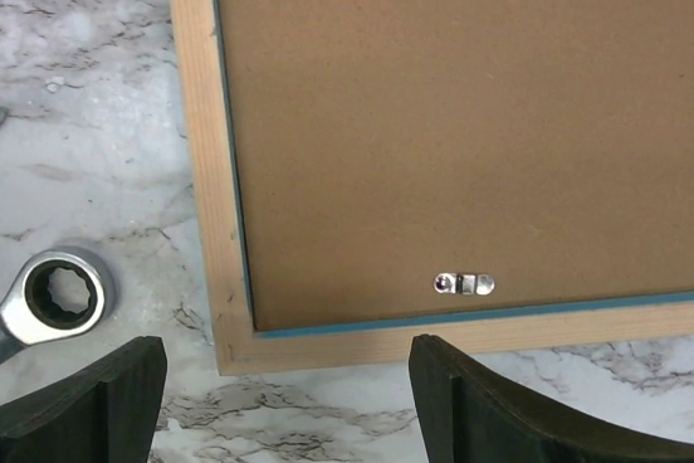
(1) What's the approach distance from the fingertips to the small metal clip at (478, 284)?
(A) 100 mm (B) 46 mm (C) 219 mm (D) 476 mm
Solution: (B)
(2) Do I correct left or right to get aligned with the small metal clip at (478, 284)?
(A) right (B) left
Solution: (A)
